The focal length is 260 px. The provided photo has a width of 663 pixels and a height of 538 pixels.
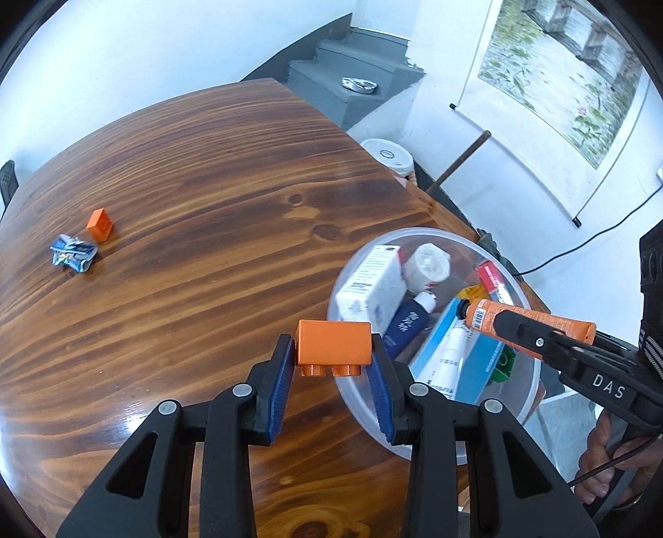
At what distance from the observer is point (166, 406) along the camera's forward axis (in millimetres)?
62

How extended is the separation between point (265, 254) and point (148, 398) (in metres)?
0.178

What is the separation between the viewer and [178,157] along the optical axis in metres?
0.328

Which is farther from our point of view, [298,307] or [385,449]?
[298,307]

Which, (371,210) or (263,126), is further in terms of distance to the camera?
(263,126)

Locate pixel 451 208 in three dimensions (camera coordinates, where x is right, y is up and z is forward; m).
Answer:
(0.630, 0.345, 1.144)

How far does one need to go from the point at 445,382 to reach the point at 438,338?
0.038 m

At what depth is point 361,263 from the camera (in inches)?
8.31

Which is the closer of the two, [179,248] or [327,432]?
[327,432]

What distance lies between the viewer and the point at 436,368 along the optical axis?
16.8 centimetres

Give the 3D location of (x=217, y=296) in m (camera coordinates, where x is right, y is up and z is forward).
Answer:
(-0.100, -0.018, 0.218)

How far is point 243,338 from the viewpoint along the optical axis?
20.1 centimetres

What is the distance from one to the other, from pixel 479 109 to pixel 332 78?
0.856 m

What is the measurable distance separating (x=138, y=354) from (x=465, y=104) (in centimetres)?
134.9

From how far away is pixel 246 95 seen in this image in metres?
0.494

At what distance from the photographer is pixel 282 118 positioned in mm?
420

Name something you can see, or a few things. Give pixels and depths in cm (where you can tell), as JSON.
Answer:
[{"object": "clear tub", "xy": [533, 388]}, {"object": "orange brick", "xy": [335, 347], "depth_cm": 10.1}]

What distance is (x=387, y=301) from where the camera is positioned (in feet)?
0.621
